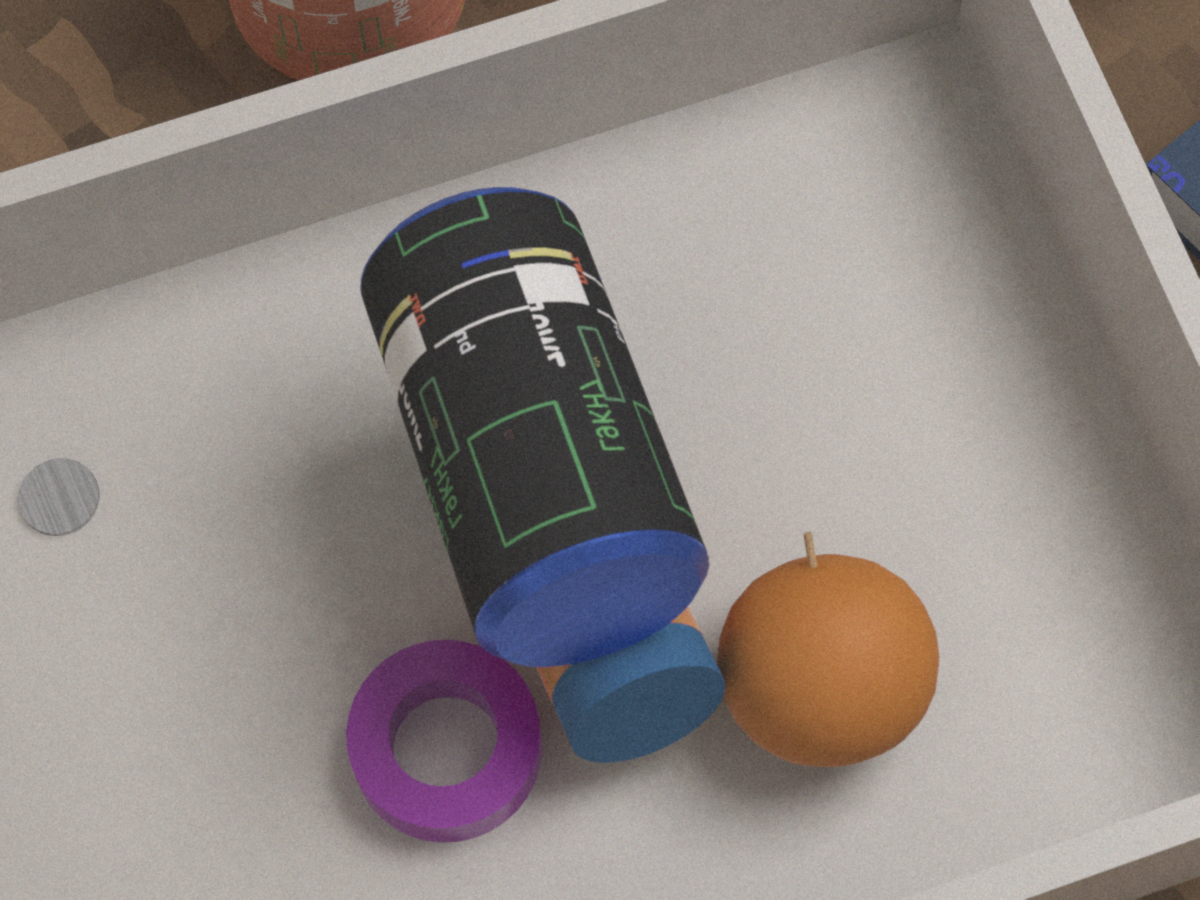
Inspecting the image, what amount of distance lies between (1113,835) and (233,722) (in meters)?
0.264

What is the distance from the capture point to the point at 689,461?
0.844 metres

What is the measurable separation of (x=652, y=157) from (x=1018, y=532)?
6.73 inches

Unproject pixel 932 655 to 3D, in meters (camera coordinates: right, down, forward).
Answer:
(0.095, 0.059, 0.774)

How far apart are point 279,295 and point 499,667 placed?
149 mm

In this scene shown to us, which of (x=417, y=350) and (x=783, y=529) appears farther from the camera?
(x=783, y=529)

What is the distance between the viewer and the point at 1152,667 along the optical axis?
81.9cm

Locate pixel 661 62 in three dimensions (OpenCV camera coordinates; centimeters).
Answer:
(1.9, -12.2, 85.5)

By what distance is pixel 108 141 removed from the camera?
80.5cm

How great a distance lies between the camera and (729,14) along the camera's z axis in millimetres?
842

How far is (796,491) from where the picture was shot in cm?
84.0

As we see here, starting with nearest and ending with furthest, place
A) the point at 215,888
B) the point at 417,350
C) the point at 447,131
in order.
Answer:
the point at 417,350 → the point at 215,888 → the point at 447,131

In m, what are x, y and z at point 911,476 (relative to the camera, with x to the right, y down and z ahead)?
(0.097, 0.008, 0.842)

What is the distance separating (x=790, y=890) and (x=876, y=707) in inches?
2.79

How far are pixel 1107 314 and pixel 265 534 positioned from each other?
0.270m

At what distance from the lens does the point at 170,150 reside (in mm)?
804

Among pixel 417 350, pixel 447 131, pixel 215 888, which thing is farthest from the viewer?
pixel 447 131

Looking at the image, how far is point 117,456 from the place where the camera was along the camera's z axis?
84.6cm

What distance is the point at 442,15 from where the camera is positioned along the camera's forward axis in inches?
34.62

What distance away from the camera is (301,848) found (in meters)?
0.802

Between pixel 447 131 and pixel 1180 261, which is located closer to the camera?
pixel 1180 261

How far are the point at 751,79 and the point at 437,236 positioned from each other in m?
0.180
